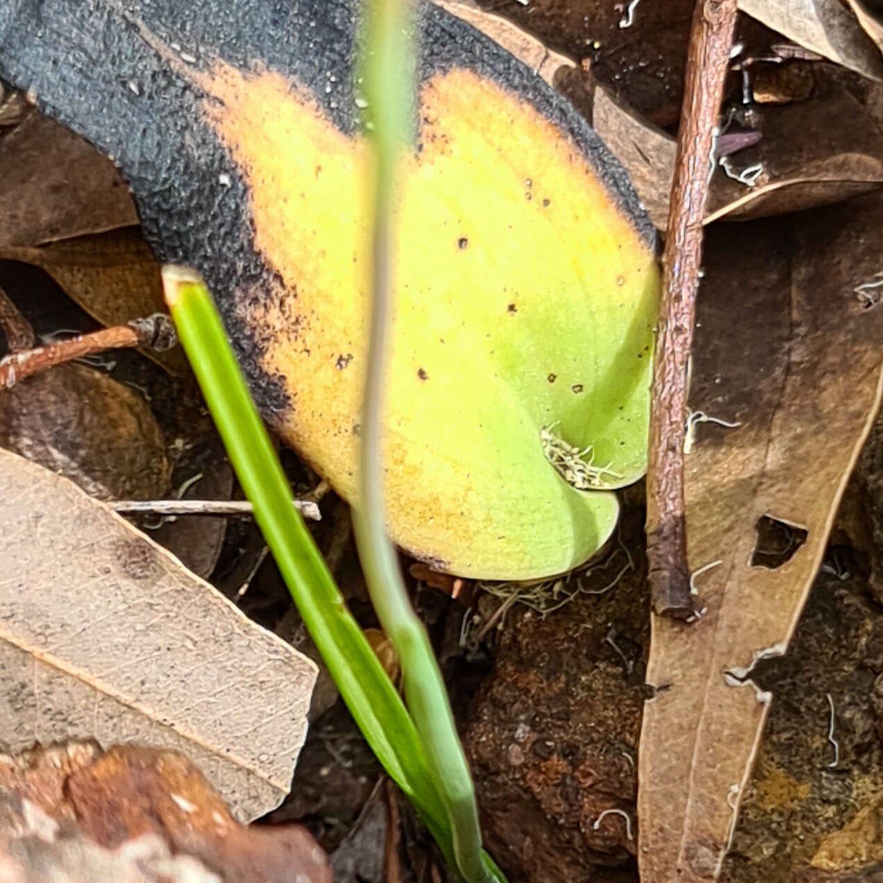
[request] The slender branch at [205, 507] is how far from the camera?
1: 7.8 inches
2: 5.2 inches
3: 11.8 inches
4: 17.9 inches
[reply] 2
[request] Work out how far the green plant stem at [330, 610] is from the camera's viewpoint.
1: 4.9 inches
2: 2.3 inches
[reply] 1
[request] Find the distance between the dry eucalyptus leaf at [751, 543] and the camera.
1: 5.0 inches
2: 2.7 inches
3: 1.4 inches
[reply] 1
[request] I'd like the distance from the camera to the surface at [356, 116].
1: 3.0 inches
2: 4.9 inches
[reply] 2
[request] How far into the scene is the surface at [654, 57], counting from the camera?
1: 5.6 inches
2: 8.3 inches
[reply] 1
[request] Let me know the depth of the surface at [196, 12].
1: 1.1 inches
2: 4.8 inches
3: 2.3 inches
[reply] 2
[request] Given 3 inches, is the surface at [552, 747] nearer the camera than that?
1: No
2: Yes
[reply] 1
